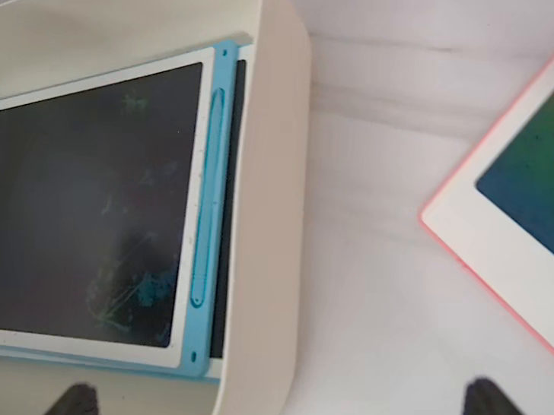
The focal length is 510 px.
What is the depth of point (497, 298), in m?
0.22
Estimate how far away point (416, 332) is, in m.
0.23
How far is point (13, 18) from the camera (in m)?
0.38
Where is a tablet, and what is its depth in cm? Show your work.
Location: (91, 172)
Edges: (63, 354), (90, 78)
Size in the image = sqrt((90 - 63)**2 + (354 - 78)**2) = 277 px
True size ~ 18.4 cm
Distance from the camera = focal length * true size / size in the image = 510 * 18.4 / 277 = 33.9 cm
